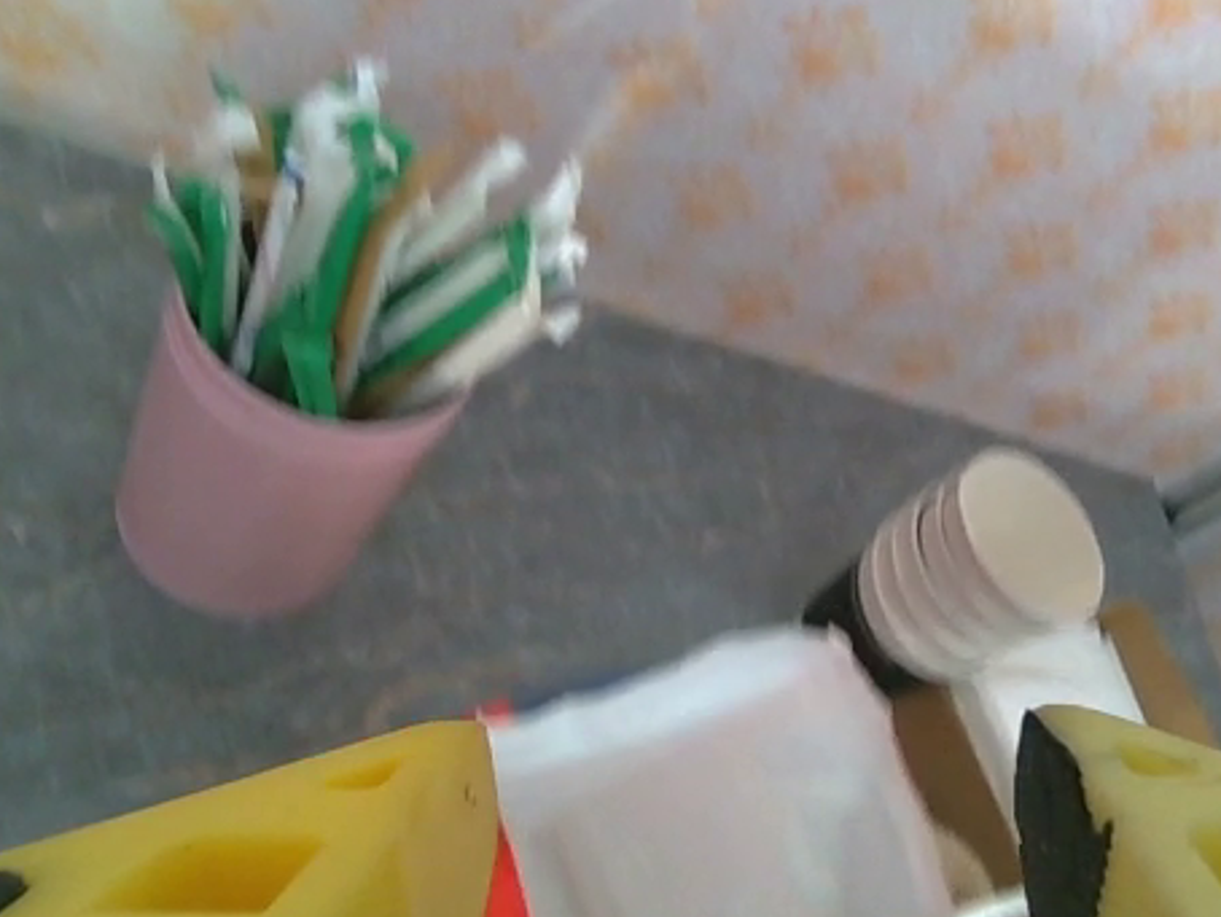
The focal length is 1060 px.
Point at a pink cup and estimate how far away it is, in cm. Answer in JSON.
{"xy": [251, 498], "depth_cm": 38.6}
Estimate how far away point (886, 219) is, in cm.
66.5
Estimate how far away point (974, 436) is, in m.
0.83
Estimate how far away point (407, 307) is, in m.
0.39
